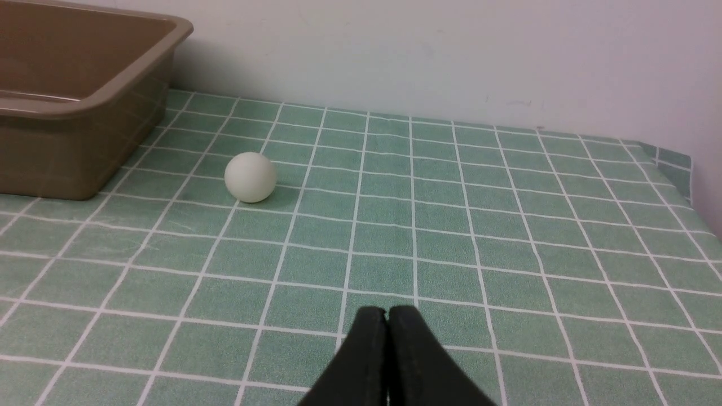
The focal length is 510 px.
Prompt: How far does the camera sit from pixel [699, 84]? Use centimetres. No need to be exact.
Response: 56

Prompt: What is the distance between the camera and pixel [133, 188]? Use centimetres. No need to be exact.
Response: 42

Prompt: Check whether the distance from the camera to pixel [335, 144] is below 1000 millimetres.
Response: Yes

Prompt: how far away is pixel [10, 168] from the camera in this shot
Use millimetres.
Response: 370

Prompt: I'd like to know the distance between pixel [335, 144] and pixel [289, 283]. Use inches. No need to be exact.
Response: 8

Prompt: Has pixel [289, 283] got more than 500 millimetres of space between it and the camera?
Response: No

